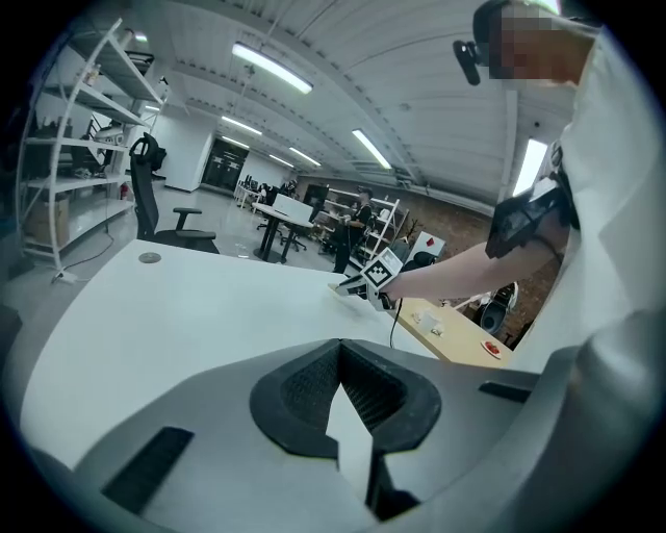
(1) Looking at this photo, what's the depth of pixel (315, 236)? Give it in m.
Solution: 4.62 m.
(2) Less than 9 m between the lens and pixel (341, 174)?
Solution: yep
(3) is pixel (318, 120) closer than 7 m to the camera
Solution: yep
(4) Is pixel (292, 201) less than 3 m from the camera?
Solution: yep
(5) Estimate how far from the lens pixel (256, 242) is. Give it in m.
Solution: Approximately 2.85 m.
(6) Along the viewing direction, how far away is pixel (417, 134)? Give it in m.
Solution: Depth: 2.02 m.
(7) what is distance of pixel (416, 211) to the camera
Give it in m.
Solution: About 3.68 m from the camera.
